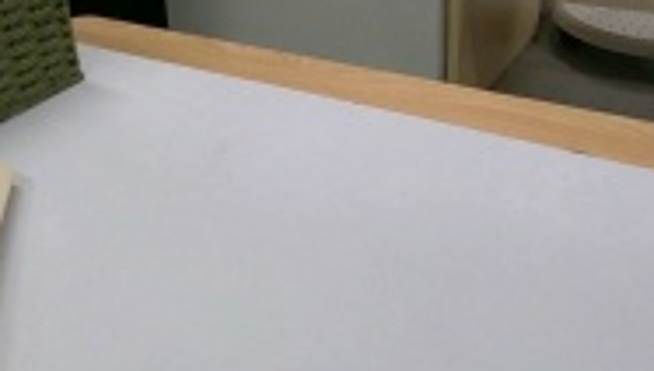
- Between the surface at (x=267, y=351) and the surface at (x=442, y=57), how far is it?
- 137.7 cm
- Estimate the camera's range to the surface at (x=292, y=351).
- 34.3 cm
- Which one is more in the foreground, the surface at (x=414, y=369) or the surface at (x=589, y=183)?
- the surface at (x=414, y=369)
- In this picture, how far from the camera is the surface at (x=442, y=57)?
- 164.8 cm
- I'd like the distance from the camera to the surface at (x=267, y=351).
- 34.4 cm
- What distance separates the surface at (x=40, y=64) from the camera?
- 56.4 cm
